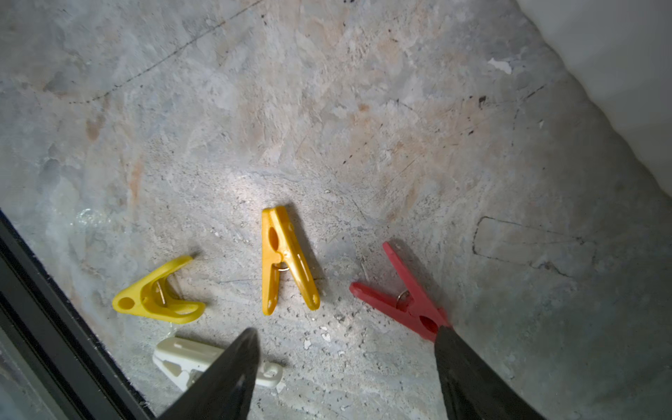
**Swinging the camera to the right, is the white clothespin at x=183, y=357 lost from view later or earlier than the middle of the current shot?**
earlier

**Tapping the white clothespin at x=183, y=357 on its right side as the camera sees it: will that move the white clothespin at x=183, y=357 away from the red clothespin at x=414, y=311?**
yes

